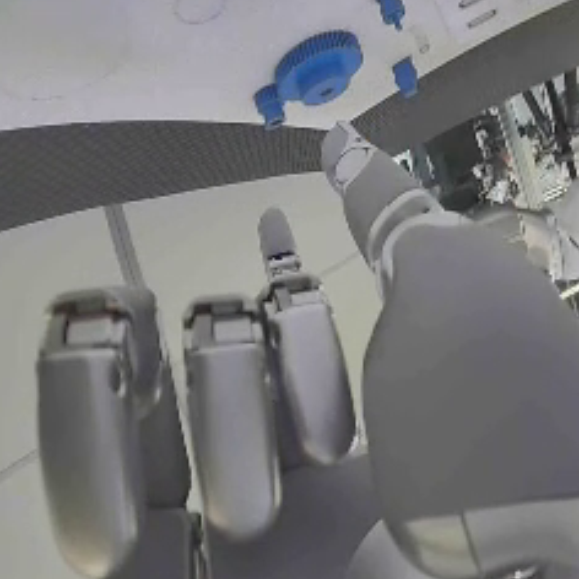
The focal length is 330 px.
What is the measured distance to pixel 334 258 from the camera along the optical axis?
1.371m

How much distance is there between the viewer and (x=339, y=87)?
0.702 feet

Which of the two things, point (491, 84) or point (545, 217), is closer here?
point (545, 217)

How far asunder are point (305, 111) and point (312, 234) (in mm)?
1014

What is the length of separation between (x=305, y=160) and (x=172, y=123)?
0.959 feet

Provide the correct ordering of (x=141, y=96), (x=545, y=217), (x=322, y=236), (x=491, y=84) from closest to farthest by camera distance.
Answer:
(x=141, y=96), (x=545, y=217), (x=491, y=84), (x=322, y=236)

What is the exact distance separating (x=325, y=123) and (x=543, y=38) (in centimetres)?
28.0

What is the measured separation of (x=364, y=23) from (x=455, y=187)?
5.805 ft

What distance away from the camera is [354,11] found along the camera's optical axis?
6.62 inches

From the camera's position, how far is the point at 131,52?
0.139 metres

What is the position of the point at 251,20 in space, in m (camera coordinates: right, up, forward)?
(-0.025, 0.110, 0.151)

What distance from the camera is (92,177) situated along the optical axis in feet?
0.819

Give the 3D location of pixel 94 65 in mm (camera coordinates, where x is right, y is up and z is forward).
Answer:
(-98, 81, 135)

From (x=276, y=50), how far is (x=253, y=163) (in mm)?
219

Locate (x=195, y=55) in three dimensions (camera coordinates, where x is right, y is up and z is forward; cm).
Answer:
(-5.6, 9.9, 16.2)

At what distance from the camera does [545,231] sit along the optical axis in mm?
222

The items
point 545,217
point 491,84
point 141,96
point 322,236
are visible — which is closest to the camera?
point 141,96

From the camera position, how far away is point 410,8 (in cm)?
17.5

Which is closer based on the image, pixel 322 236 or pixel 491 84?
pixel 491 84

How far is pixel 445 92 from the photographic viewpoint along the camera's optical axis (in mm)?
382

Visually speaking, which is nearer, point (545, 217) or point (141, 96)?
point (141, 96)

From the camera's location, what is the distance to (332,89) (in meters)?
0.216

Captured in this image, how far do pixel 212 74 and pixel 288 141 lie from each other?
7.78 inches
